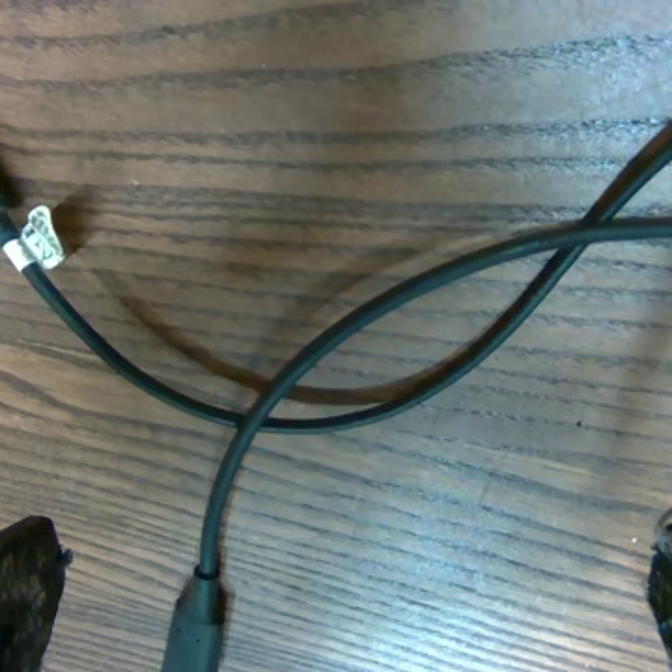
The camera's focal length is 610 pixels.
Operator: Is the small white tag at (42,239) rightward of where the gripper currently is? (Y/N)
Robot: N
Operator: whats the distance gripper tips -> the small plug at (198,615)
Reply in plain English.
Robot: Distance is 8.3 cm.
Operator: How far is the small white tag at (42,239) beyond where the jaws currently end, along the gripper axis? Reply in plain English.
Robot: 5.0 cm in the pointing direction.
